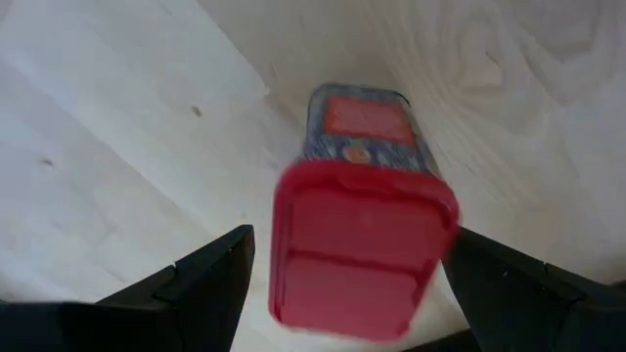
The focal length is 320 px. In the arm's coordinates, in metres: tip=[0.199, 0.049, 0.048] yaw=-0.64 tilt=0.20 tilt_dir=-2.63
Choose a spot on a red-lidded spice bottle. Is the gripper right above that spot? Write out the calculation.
Red-lidded spice bottle: pixel (361, 243)
Going straight down, the gripper lands at: (344, 234)
Offset right in the image: about 0.003 m
Offset up in the image: about 0.014 m, after correcting for the viewing angle (in raw pixels, the point is below the landing spot)
Image right, in the arm's axes = (cos(yaw), sin(yaw)) = (cos(-0.64), sin(-0.64)) = (0.802, -0.597)
Image up, in the arm's axes = (-sin(yaw), cos(yaw)) = (0.597, 0.802)
Move = offset right * image right + offset up * image up = 0.003 * (0.802, -0.597) + 0.014 * (0.597, 0.802) = (0.011, 0.009) m
New position = tip + move = (0.199, 0.049) + (0.011, 0.009) = (0.210, 0.058) m
Distance to move = sqrt(0.011^2 + 0.009^2) = 0.014 m
Lined up (within 0.02 m)? 0.014 < 0.02, so yes
